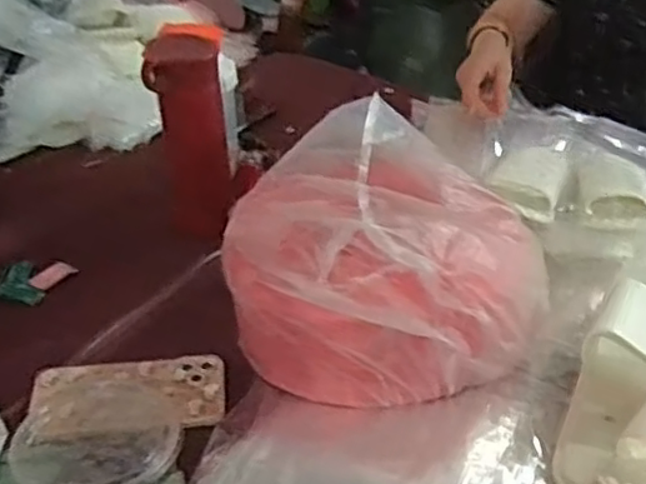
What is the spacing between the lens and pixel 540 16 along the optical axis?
3.877 feet

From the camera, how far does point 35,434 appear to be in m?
0.623

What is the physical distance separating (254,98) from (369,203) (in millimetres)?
545

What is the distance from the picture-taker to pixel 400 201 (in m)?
0.674

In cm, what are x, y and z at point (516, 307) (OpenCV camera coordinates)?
(16.8, 5.6, 61.2)

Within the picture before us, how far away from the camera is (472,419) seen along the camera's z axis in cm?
65.6

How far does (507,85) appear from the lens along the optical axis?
1032 millimetres

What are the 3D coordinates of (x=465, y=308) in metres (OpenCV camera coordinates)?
(0.114, 0.053, 0.570)

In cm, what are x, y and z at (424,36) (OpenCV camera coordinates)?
(29.4, -55.0, 208.8)

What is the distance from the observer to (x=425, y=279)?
1.881ft

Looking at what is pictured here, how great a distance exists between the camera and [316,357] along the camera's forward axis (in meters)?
0.668

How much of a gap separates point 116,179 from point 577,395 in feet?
1.913

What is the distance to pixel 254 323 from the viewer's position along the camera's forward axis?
2.237 ft

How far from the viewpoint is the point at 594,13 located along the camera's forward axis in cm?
110.8
